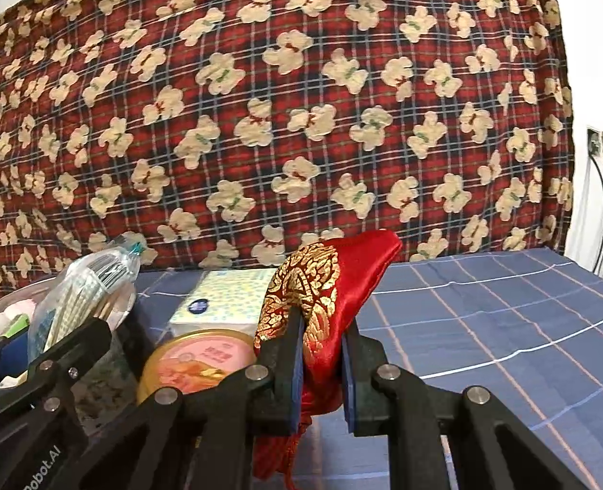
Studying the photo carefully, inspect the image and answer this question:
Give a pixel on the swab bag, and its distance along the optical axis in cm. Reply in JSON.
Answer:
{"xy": [84, 292], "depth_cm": 11.5}

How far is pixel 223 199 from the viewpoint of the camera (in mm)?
463

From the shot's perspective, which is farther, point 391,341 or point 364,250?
point 391,341

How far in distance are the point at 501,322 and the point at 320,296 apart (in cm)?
30.8

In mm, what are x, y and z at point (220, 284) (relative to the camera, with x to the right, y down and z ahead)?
(-93, 46, 327)

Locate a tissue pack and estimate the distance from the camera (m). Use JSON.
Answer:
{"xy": [223, 302], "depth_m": 0.285}

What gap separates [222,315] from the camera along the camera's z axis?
0.264 m

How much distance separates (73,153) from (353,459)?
613 mm

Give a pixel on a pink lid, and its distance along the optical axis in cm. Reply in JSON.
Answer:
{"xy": [199, 359], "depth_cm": 20.0}

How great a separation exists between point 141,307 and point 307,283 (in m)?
0.369

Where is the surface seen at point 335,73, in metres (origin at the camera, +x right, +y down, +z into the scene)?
(0.051, -0.272, 0.410)

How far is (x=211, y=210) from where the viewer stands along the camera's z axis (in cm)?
46.8

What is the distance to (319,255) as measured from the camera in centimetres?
11.8

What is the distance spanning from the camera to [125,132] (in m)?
0.408

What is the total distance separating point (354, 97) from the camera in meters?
0.423

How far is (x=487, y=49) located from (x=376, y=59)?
0.240 m

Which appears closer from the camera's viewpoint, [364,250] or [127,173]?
[364,250]

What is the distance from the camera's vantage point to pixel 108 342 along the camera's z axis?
120 mm

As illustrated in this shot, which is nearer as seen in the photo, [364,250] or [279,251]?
[364,250]

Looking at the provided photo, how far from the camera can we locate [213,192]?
1.503 ft
